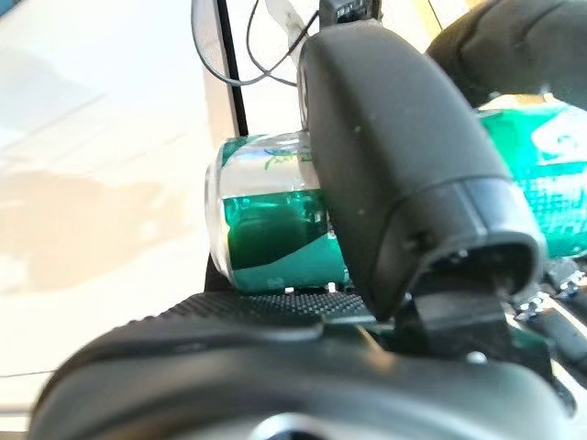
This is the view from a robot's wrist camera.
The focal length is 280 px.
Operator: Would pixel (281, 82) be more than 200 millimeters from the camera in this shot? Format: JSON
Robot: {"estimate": true}
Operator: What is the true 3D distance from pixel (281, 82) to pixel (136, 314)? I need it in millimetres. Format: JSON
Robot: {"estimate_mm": 347}
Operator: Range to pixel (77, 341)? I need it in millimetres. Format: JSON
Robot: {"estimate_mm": 377}
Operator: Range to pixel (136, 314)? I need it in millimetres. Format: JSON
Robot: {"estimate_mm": 358}
